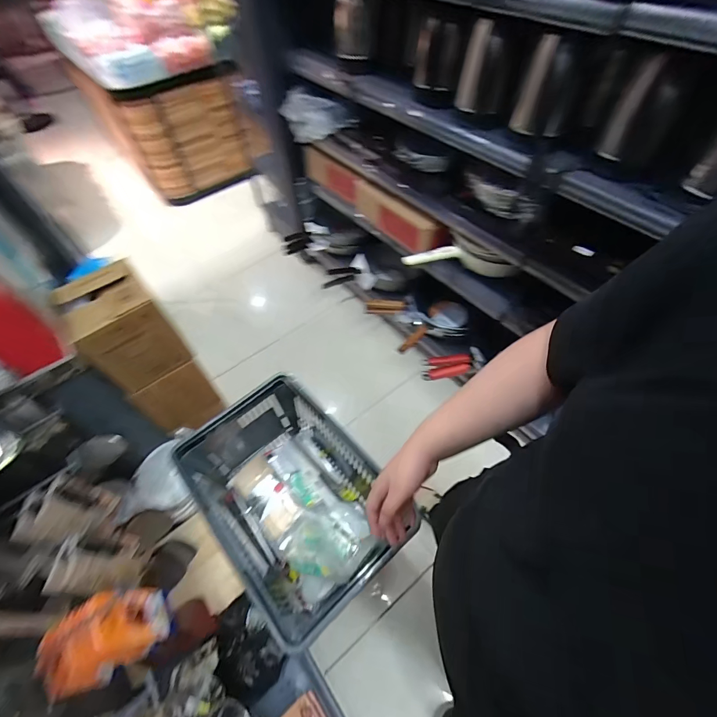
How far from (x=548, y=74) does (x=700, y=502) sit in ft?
3.271

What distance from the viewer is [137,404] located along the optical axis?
1178 millimetres

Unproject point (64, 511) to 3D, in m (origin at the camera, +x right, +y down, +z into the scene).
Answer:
(-0.538, 0.280, 0.673)

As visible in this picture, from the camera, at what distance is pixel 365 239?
1.885m

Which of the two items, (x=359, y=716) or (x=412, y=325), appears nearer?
(x=359, y=716)

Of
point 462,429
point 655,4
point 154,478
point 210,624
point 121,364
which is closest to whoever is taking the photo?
point 462,429

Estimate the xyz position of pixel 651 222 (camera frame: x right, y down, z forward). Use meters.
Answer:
(0.606, -0.282, 0.760)

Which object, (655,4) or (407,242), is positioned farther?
(407,242)

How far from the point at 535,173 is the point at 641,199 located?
236 mm

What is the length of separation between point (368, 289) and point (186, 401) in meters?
0.968

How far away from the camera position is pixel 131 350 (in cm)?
101.0

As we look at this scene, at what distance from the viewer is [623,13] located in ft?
2.036

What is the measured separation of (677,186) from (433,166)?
62.4cm

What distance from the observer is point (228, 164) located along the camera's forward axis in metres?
2.485

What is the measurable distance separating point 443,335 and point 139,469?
1203 millimetres

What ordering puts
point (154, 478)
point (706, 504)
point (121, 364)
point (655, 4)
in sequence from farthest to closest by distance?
point (154, 478) → point (121, 364) → point (655, 4) → point (706, 504)

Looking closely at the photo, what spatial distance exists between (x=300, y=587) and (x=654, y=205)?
110.0cm

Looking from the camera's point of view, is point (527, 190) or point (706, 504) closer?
point (706, 504)

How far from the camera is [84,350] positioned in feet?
3.018

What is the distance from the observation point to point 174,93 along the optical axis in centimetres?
221.6

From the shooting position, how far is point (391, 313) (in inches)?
64.31

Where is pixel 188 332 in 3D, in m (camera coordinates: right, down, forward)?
(-0.985, -0.153, 2.127)

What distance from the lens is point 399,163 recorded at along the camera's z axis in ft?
4.015
